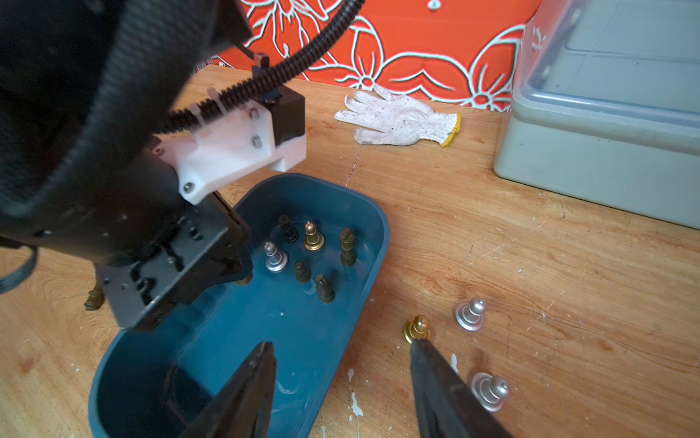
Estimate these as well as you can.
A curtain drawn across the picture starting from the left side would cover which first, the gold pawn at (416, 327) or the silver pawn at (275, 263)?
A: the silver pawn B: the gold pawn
A

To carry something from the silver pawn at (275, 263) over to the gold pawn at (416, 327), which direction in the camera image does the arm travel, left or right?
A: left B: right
B

